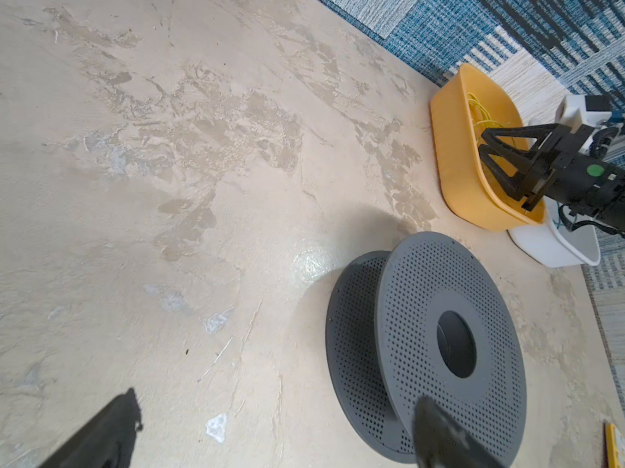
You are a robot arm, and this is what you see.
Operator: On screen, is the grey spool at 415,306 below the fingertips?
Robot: no
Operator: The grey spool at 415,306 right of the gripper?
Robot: yes
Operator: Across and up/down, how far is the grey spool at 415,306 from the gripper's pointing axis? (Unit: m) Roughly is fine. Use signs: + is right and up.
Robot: (0.12, -0.08)
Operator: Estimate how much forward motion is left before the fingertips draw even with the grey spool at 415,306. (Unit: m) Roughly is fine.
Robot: 0.15
